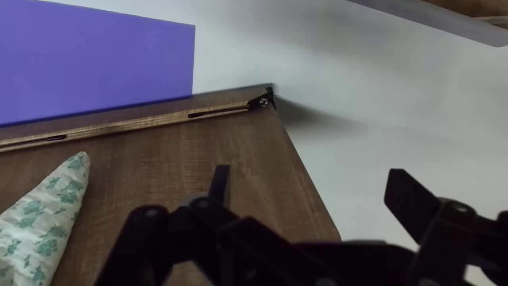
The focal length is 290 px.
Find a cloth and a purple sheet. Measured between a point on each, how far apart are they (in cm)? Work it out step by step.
Cloth: pixel (43, 226), depth ≈ 25.8 cm
Purple sheet: pixel (99, 59), depth ≈ 38.9 cm
Offset across the image ≈ 18.7 cm
Depth offset = 38.9 − 25.8 = 13.1 cm
Straight-line distance = √(offset across the image² + depth offset²) = √(18.7² + 13.1²) = 22.8 cm
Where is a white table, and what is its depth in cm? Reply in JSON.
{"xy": [357, 107], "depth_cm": 50.0}
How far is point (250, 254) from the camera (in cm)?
8.3
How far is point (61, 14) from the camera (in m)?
0.362
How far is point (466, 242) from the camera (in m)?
0.089
